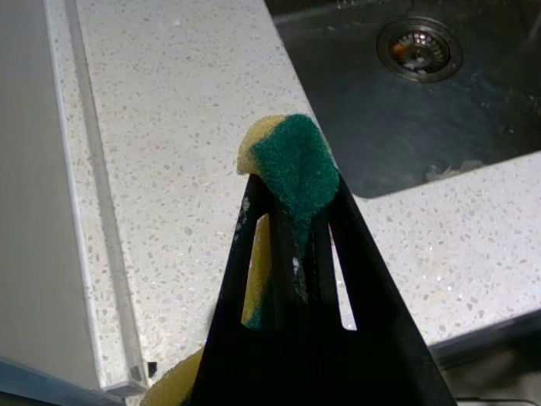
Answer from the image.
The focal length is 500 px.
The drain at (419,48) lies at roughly 71.0 cm from the camera.
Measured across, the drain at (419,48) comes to 12.0 cm.
